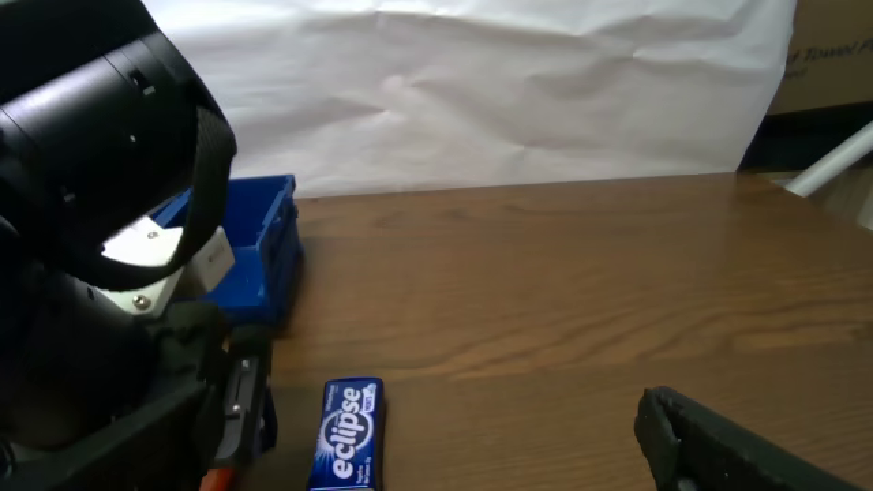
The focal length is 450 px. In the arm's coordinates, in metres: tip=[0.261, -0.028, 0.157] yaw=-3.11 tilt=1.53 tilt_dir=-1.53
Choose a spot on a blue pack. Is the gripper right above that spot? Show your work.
Blue pack: at (347, 465)
Going straight down, the gripper lands: below the picture
Gap right in the picture ≈ -0.056 m
Gap up in the picture ≈ 0.079 m
Picture right, in the arm's axes = (cos(yaw), sin(yaw)) = (cos(-3.11), sin(-3.11)) = (-1.000, -0.032)
Picture up, in the arm's axes = (-sin(yaw), cos(yaw)) = (0.032, -1.000)
Move = gap right × picture right + gap up × picture up = -0.056 × (-1.000, -0.032) + 0.079 × (0.032, -1.000) = (0.059, -0.077) m
Goal = tip + move = (0.261, -0.028) + (0.059, -0.077) = (0.320, -0.105) m
Distance to move = √(0.059² + (-0.077)²) = 0.097 m
Lined up (within 0.02 m)? 0.097 ≥ 0.02, so no
